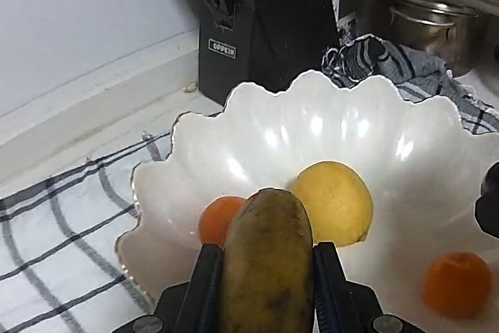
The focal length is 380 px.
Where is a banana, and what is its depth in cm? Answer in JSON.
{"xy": [265, 292], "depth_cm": 9.2}
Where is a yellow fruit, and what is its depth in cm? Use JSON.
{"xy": [334, 196], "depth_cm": 24.7}
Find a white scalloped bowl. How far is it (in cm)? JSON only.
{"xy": [421, 164], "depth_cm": 31.3}
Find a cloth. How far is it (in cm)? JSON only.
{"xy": [27, 269], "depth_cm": 26.4}
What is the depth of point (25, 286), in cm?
25.1
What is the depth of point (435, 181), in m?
0.302
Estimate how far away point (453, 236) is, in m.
0.269
